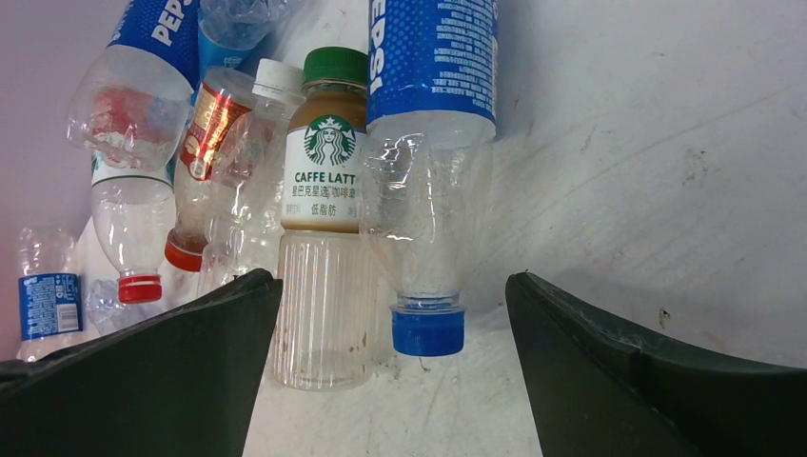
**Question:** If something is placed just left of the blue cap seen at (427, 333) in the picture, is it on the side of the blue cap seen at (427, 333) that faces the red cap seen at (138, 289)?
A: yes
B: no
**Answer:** A

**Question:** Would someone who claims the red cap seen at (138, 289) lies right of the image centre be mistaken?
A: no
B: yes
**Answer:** B

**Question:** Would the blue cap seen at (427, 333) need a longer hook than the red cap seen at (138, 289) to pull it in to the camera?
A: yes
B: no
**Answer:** B

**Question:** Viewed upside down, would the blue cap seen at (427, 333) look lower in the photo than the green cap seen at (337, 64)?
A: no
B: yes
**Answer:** A

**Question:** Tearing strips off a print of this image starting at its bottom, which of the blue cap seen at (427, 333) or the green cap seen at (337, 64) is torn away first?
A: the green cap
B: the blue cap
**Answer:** B

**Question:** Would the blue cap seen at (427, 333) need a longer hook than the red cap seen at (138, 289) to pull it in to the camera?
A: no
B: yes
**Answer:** A

